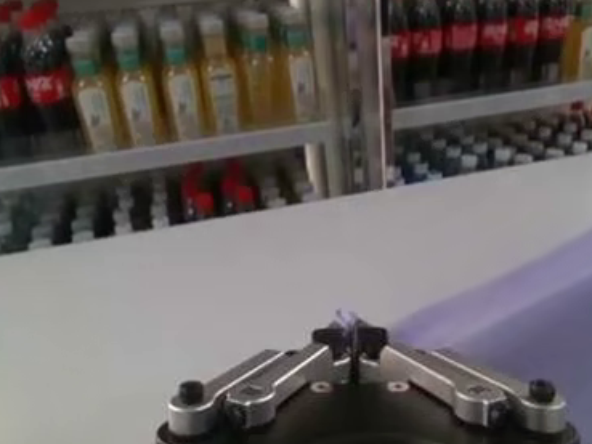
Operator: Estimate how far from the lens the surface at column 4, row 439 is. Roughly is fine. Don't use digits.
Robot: twenty-five centimetres
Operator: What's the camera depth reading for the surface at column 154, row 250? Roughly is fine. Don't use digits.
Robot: forty-one centimetres
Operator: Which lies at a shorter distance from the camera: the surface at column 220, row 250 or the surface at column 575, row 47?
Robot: the surface at column 220, row 250
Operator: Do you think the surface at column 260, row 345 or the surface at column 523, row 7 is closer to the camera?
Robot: the surface at column 260, row 345
